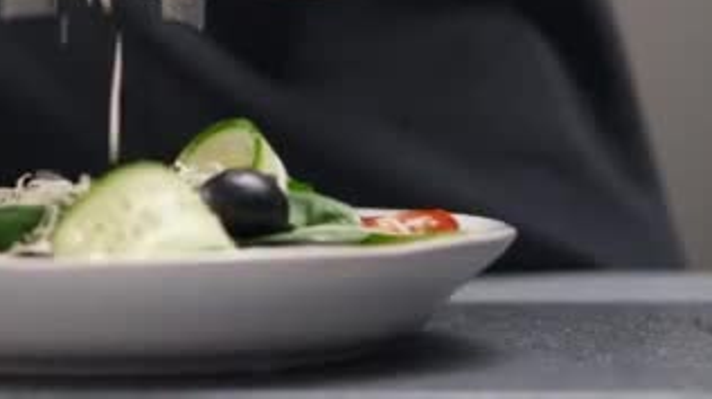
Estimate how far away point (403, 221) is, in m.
1.00
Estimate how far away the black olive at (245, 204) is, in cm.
91.5
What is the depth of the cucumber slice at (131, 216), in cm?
89.6
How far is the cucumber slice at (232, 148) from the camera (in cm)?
100.6
